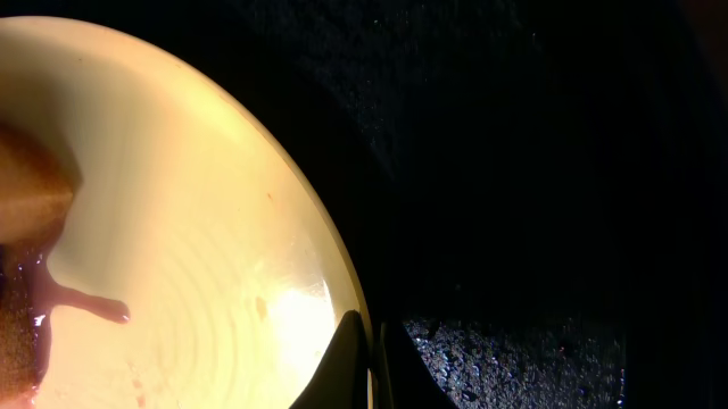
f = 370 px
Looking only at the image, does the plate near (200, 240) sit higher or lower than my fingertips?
higher
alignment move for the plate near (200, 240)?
left 4.7 centimetres / up 1.6 centimetres
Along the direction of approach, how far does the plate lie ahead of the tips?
about 2.2 centimetres
